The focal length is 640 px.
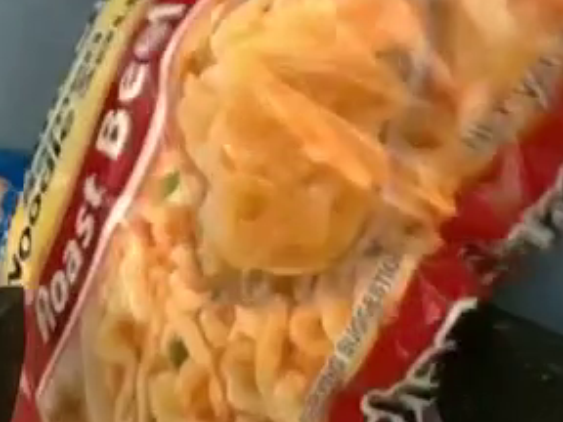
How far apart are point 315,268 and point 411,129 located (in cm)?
2.1

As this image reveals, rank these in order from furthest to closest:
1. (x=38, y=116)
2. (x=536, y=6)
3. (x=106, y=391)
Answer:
(x=38, y=116)
(x=106, y=391)
(x=536, y=6)

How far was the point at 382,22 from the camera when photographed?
0.271 feet

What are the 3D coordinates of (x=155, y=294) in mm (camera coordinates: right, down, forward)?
(-19, 12, 93)

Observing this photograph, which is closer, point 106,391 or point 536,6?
point 536,6

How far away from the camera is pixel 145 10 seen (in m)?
0.11

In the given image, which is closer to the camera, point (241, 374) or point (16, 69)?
point (241, 374)

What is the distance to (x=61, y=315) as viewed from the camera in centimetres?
10.6

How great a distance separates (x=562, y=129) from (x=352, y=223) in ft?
0.09

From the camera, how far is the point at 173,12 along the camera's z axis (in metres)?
0.10

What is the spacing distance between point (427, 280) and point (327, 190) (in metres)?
0.02

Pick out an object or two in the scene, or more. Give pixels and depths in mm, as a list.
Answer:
- packet [339,198]: 82 mm

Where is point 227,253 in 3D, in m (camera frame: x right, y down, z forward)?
(-0.008, 0.006, 0.087)

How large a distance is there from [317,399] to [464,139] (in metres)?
0.04

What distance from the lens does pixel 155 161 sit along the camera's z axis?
0.10m

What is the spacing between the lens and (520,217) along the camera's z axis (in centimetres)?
8.2

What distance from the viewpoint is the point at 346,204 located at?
0.269 feet

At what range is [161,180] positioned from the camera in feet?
0.31
